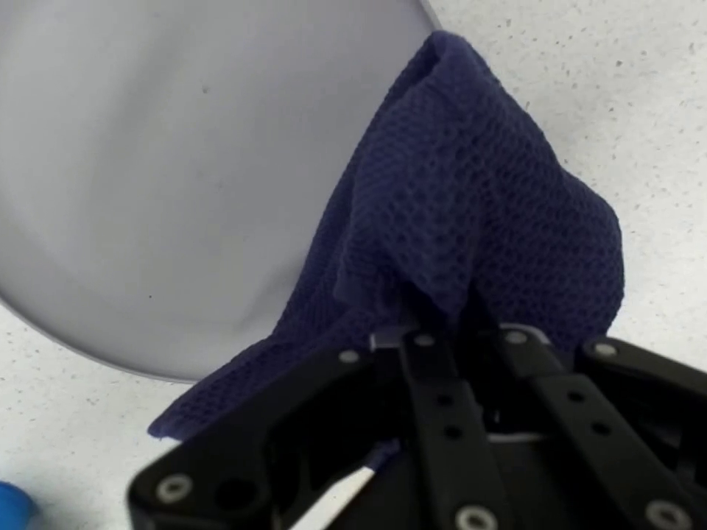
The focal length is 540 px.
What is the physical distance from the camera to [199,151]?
0.874 ft

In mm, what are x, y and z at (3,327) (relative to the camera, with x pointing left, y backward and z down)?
(208, -315, 37)

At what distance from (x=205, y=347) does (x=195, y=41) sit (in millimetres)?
176

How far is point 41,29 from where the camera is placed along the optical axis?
230 millimetres

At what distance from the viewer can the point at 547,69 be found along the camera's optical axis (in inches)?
10.40

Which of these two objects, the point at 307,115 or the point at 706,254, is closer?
the point at 307,115

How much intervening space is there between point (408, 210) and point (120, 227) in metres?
0.201

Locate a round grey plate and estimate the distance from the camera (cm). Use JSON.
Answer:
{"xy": [124, 184], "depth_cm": 27.2}

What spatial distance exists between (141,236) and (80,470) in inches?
8.17

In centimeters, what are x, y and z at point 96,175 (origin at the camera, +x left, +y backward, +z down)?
(13.0, -26.8, -4.5)

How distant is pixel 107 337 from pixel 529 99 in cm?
26.9

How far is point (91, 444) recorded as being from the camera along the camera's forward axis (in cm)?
37.3

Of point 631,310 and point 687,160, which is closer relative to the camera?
point 687,160

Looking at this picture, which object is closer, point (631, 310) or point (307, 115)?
point (307, 115)

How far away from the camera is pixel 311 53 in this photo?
0.808 ft

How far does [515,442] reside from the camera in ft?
0.311

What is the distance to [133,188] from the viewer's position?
27.4 centimetres

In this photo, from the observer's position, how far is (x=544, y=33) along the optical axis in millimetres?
255
